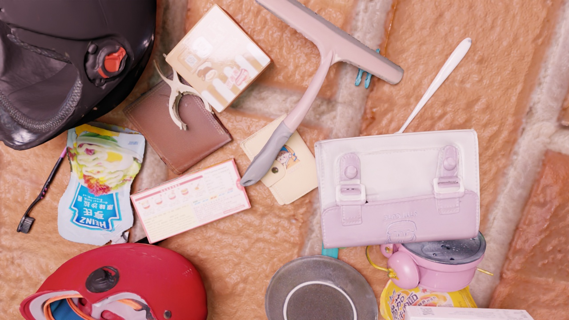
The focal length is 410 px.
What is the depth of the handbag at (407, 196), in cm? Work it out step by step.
Edges: (318, 188), (479, 188)
Physical size ≈ 20.8 cm
Size in the image = 479 - 318 = 161 px
Distance = focal length * physical size / size in the image = 410 * 20.8 / 161 = 53.0 cm
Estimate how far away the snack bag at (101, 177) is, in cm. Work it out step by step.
Edges: (107, 124), (92, 244)
Physical size ≈ 17.9 cm
Size in the image = sqrt((107 - 92)^2 + (244 - 124)^2) = 121 px
Distance = focal length * physical size / size in the image = 410 * 17.9 / 121 = 60.7 cm
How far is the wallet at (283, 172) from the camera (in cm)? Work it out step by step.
Edges: (261, 128), (305, 195)
Physical size ≈ 11.5 cm
Size in the image = sqrt((305 - 261)^2 + (195 - 128)^2) = 80 px
Distance = focal length * physical size / size in the image = 410 * 11.5 / 80 = 58.9 cm
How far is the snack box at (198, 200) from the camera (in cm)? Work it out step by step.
Edges: (138, 216), (240, 179)
Physical size ≈ 15.8 cm
Size in the image = sqrt((240 - 138)^2 + (216 - 179)^2) = 109 px
Distance = focal length * physical size / size in the image = 410 * 15.8 / 109 = 59.4 cm
